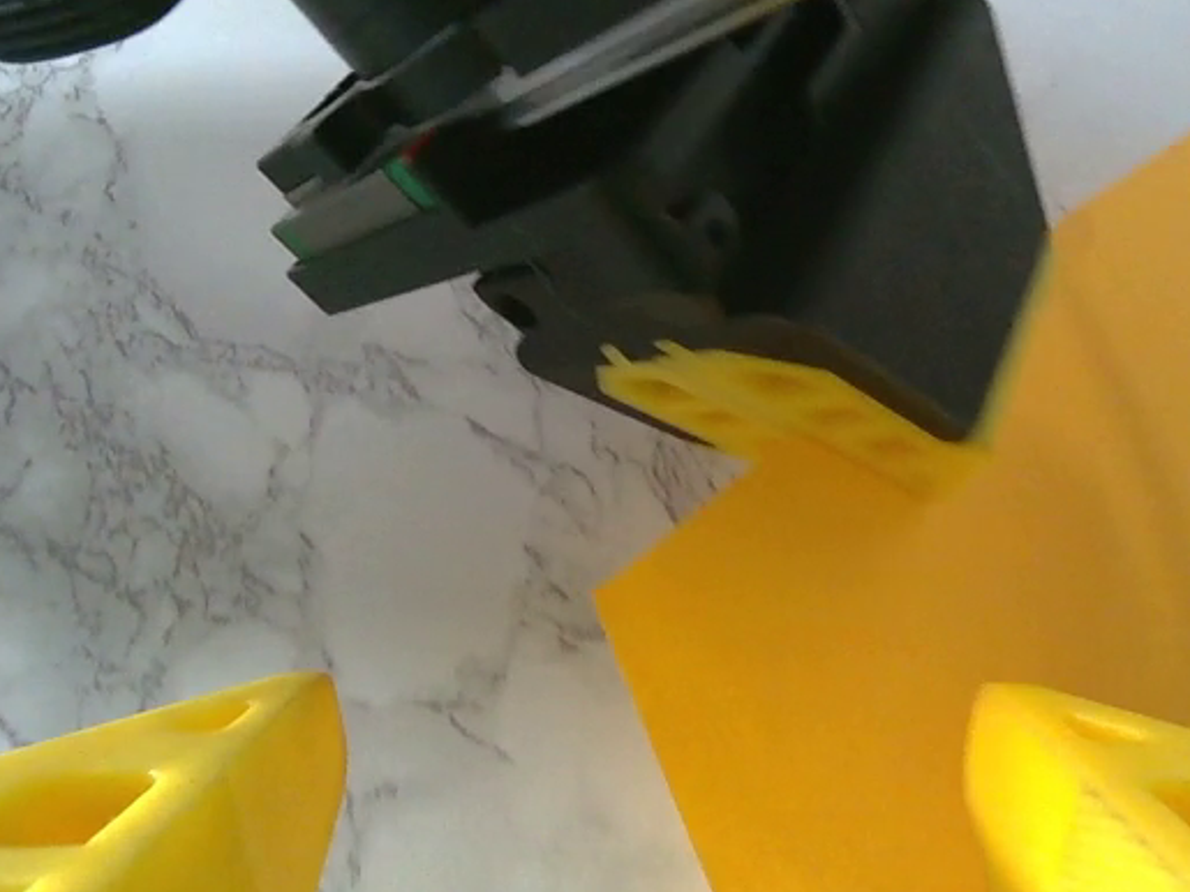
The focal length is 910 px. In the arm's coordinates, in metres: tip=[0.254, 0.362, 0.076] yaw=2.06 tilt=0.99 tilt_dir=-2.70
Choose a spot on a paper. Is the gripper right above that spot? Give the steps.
Paper: at (1168, 541)
Where the gripper would land: (631, 804)
Offset right in the image ≈ 0.097 m
Offset up in the image ≈ 0.044 m
Image right, in the arm's axes = (cos(yaw), sin(yaw)) = (cos(2.06), sin(2.06)) = (-0.470, 0.883)
Image up, in the arm's axes = (-sin(yaw), cos(yaw)) = (-0.883, -0.470)
Move = offset right × image right + offset up × image up = 0.097 × (-0.470, 0.883) + 0.044 × (-0.883, -0.470) = (-0.084, 0.065) m
Goal = tip + move = (0.254, 0.362) + (-0.084, 0.065) = (0.170, 0.427) m
Distance to move = √((-0.084)² + 0.065²) = 0.106 m
Lined up (within 0.02 m)? 0.106 ≥ 0.02, so no
